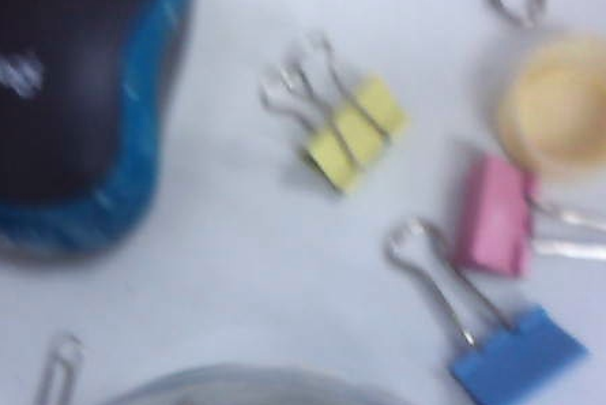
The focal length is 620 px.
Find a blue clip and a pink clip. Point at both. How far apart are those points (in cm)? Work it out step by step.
Blue clip: pixel (504, 368), depth ≈ 14.1 cm
Pink clip: pixel (496, 217), depth ≈ 14.5 cm
Offset across the image ≈ 3.5 cm
Depth offset = 14.5 − 14.1 = 0.4 cm
Straight-line distance = √(offset across the image² + depth offset²) = √(3.5² + 0.4²) = 3.5 cm
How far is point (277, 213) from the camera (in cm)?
16.0
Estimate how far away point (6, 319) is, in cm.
16.2
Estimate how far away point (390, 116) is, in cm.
15.4
